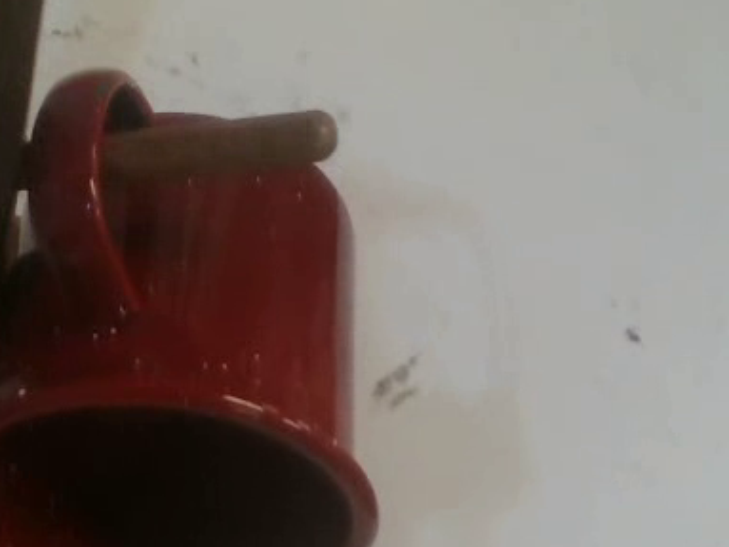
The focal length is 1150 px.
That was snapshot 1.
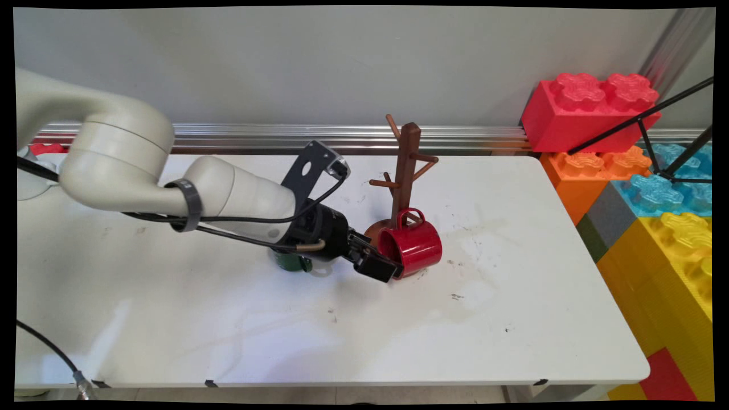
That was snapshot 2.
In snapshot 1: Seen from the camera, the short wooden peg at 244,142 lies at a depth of 21.4cm.
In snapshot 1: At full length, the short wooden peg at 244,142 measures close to 4.5cm.
